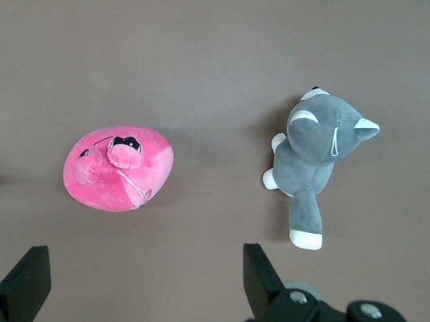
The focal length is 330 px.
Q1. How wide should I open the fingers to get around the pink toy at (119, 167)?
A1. 17.9 cm

